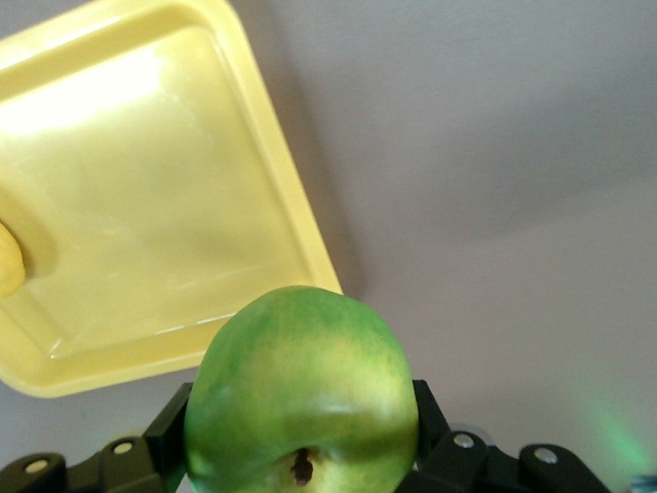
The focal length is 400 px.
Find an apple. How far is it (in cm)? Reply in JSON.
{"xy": [302, 405], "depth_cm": 10.7}
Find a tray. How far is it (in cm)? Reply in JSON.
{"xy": [156, 211], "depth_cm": 30.3}
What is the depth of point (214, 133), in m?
0.270
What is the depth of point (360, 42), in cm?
24.4
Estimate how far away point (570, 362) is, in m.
0.375
